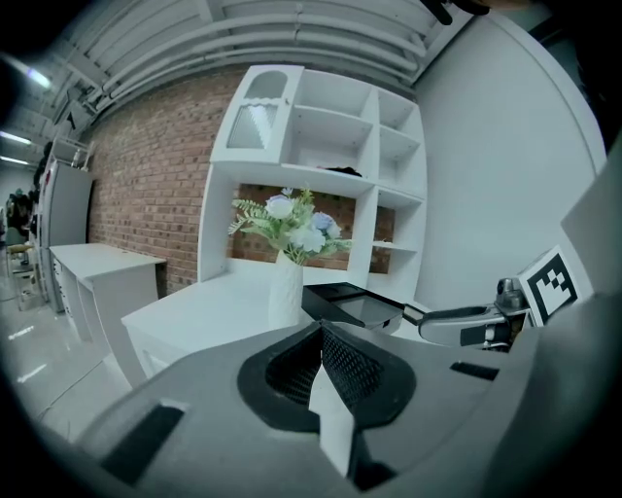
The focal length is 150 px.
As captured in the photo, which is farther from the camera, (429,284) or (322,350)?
(429,284)

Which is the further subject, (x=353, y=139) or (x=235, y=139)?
(x=353, y=139)

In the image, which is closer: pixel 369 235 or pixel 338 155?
pixel 369 235

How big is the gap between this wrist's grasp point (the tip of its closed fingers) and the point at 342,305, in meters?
0.298

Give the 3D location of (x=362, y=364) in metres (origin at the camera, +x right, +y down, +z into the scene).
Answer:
(0.024, 0.058, 0.061)

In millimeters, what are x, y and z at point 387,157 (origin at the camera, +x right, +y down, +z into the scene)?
(447, -570, 772)

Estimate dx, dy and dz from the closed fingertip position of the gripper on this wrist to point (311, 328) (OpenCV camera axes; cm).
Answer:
(-1.1, 0.3, -1.4)

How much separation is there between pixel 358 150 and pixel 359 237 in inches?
20.93

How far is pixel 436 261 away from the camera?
0.802 meters

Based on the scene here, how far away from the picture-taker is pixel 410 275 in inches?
25.48

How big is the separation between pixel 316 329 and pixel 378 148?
2.434ft

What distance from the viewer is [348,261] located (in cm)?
87.9

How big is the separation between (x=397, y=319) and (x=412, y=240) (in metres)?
0.467

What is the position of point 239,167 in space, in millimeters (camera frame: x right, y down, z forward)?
(-318, -342, 535)

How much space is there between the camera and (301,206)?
0.277 metres

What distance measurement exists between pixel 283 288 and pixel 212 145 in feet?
3.549

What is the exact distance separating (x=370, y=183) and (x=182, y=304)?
2.600 ft

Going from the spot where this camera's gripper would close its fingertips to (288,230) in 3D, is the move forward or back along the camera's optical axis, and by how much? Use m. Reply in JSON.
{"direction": "forward", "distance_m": 0.131}

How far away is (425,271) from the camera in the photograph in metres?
0.888

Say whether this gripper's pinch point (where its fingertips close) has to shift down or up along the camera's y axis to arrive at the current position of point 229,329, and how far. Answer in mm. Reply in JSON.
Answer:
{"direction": "down", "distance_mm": 135}

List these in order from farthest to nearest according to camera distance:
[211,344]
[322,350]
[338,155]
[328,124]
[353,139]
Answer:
[338,155] > [353,139] > [328,124] > [211,344] > [322,350]

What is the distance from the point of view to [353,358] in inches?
2.66

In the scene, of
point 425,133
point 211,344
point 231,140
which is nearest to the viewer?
point 211,344

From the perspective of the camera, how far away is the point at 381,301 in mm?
433

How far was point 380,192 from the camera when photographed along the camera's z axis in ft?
1.937

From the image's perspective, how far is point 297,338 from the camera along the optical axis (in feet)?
0.264

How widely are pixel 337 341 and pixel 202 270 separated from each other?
655 mm
